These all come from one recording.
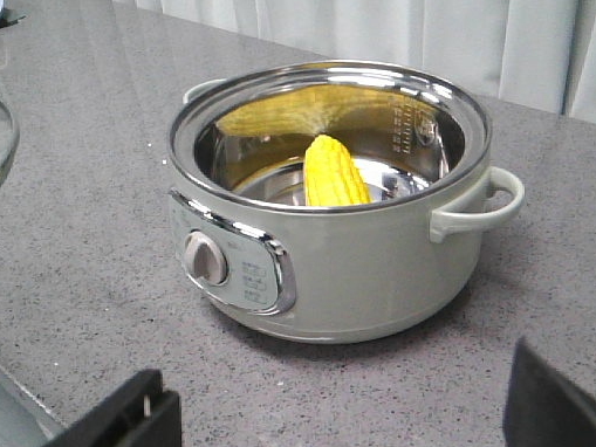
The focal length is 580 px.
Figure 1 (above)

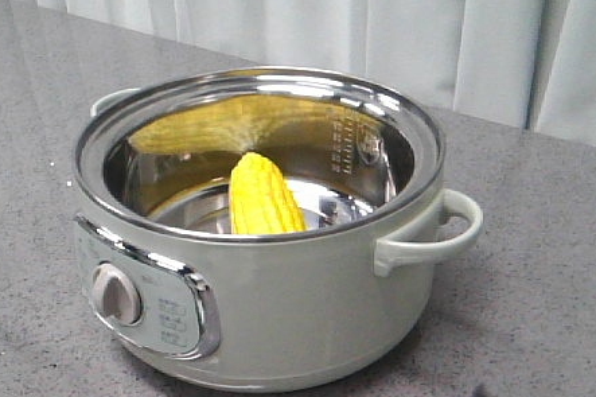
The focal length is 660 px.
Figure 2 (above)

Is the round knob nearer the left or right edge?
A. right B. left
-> B. left
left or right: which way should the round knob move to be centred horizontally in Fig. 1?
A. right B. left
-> A. right
